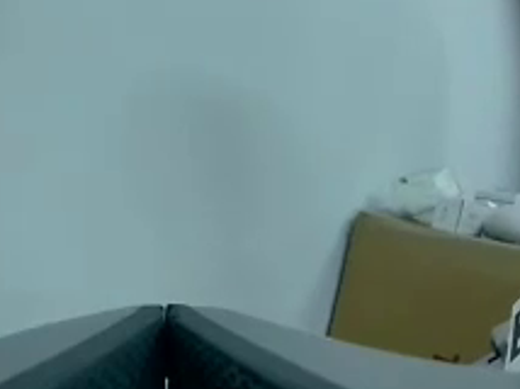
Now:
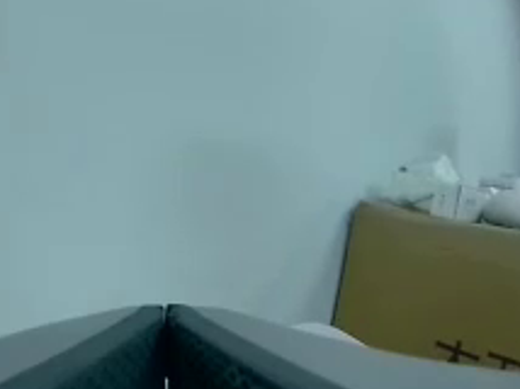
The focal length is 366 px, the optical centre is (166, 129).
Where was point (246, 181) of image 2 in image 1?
[251, 188]
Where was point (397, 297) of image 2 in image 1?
[394, 309]
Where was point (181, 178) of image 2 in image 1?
[186, 184]
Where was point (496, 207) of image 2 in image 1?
[497, 222]
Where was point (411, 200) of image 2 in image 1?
[412, 212]
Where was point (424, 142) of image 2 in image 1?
[423, 154]
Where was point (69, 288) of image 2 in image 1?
[68, 294]
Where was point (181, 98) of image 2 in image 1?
[190, 101]
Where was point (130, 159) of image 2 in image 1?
[136, 162]
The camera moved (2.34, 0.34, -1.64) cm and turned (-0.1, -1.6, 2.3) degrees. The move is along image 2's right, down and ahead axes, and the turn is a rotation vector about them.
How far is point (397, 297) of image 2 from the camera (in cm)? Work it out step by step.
Same point in image 1: (394, 309)
Lens distortion: too large to triangulate
Depth by eye ≈ 57.4 cm
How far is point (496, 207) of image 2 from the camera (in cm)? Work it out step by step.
Same point in image 1: (497, 222)
Lens distortion: too large to triangulate
Depth by eye ≈ 52.4 cm
